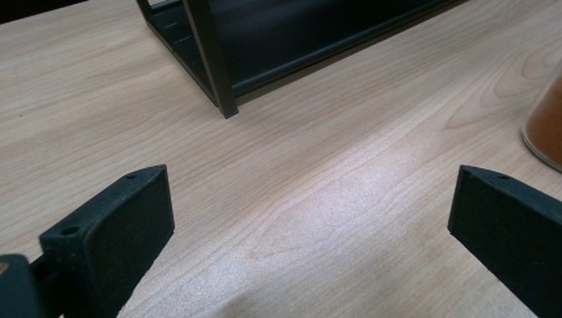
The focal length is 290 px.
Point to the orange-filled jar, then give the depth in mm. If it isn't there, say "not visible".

(546, 126), 171 millimeters

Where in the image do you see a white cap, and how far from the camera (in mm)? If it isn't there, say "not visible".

not visible

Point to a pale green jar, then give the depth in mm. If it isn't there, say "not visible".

not visible

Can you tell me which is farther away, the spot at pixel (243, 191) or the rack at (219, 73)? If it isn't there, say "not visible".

the rack at (219, 73)

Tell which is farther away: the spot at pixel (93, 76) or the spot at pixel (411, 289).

the spot at pixel (93, 76)

